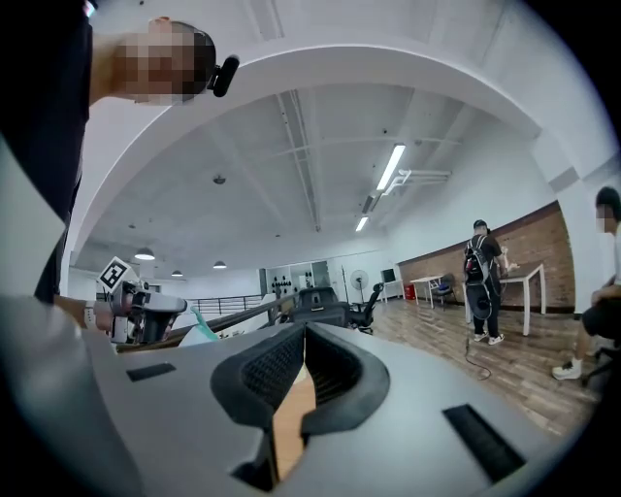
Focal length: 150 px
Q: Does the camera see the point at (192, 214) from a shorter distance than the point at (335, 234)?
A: Yes.
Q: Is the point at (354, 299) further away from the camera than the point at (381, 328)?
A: Yes.
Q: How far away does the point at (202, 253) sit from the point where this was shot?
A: About 18.8 feet.
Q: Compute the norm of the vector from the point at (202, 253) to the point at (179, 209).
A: About 10.3 feet.
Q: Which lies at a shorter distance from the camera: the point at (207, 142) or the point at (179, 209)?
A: The point at (207, 142).
